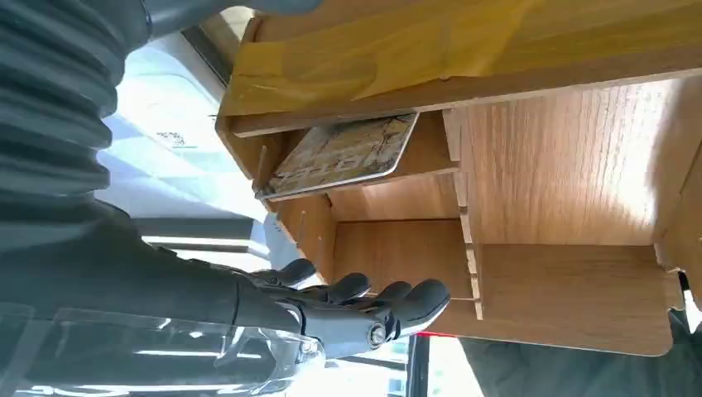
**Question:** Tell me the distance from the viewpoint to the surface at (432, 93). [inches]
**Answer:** 4.7 in

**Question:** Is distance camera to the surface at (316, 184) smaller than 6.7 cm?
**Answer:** No

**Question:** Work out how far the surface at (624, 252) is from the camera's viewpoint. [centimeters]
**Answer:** 20.6 cm

